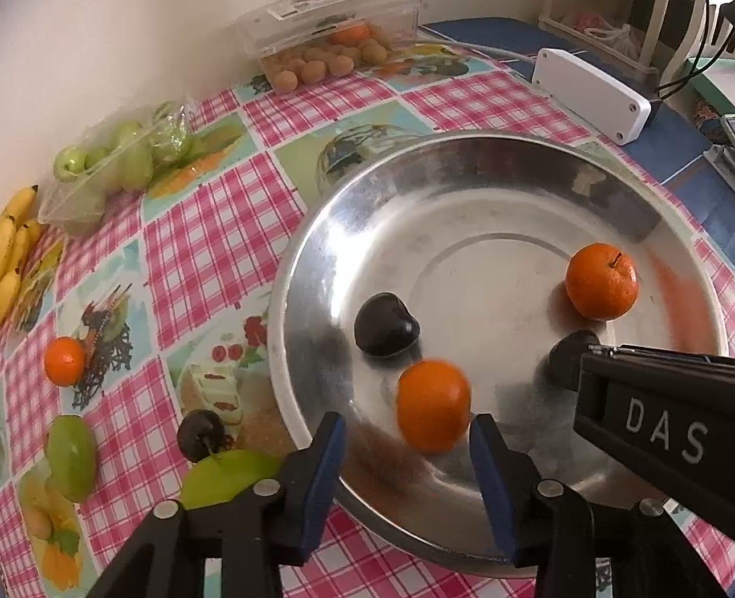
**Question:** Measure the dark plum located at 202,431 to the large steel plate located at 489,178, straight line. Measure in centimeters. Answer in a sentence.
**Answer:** A straight line from the dark plum located at 202,431 to the large steel plate located at 489,178 would be 21.6 cm long.

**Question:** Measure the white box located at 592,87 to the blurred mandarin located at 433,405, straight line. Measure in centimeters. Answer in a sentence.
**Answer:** A straight line from the white box located at 592,87 to the blurred mandarin located at 433,405 would be 29.7 cm long.

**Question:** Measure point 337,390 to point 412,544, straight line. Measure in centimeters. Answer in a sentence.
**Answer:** A straight line from point 337,390 to point 412,544 would be 7.6 cm long.

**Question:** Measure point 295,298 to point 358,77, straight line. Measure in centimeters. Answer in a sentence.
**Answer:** A straight line from point 295,298 to point 358,77 would be 27.2 cm long.

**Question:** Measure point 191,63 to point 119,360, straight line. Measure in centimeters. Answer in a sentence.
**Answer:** A straight line from point 191,63 to point 119,360 would be 34.8 cm long.

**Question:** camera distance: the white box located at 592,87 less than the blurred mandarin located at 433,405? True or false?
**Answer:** False.

